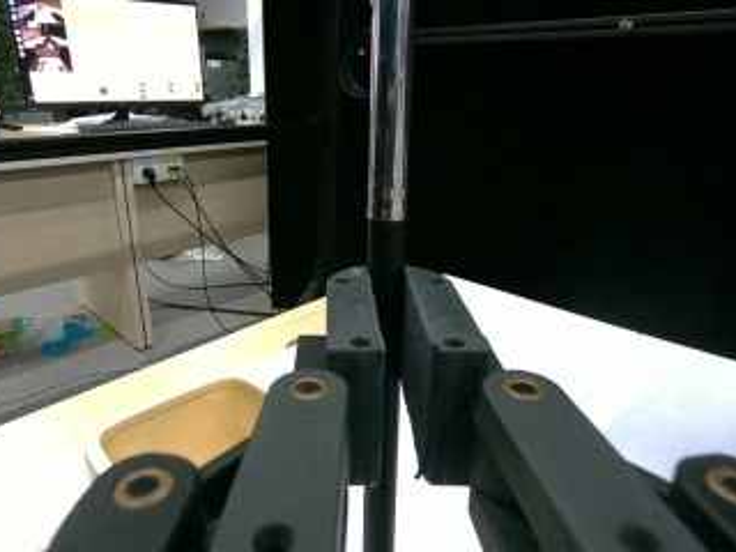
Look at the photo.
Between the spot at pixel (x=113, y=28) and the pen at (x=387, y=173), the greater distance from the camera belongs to the spot at pixel (x=113, y=28).
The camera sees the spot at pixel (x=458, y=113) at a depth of 1.3m.
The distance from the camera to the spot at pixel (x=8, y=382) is 1.5m.
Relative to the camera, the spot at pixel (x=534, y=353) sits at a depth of 0.5m.
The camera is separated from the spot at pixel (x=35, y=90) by 1.5m.
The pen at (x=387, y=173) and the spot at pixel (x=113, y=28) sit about 1.9m from each other.
